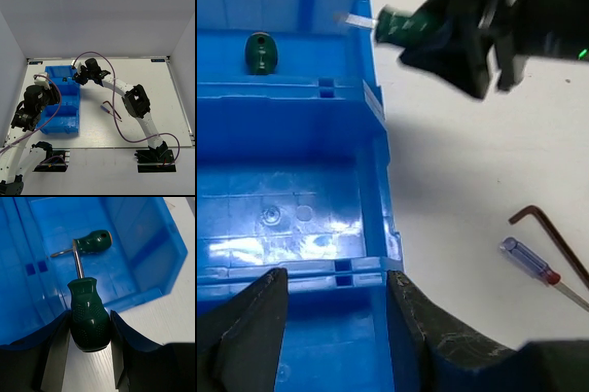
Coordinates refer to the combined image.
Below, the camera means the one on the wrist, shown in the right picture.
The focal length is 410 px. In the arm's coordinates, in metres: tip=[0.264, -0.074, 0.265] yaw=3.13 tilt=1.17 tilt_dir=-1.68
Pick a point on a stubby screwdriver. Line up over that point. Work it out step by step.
Stubby screwdriver: at (404, 26)
Where the gripper would land: (285, 320)
Error right in the picture ≈ 0.068 m
Error up in the picture ≈ 0.209 m
Picture right, in the arm's axes = (cos(yaw), sin(yaw)) = (cos(3.13), sin(3.13)) = (-1.000, 0.012)
Picture up, in the arm's axes = (-sin(yaw), cos(yaw)) = (-0.012, -1.000)
Move = error right × picture right + error up × picture up = 0.068 × (-1.000, 0.012) + 0.209 × (-0.012, -1.000) = (-0.071, -0.208) m
Goal = tip + move = (0.264, -0.074) + (-0.071, -0.208) = (0.193, -0.282) m
Length of the move = √((-0.071)² + (-0.208)²) = 0.220 m
Already lined up (within 0.02 m)? 0.220 ≥ 0.02, so no
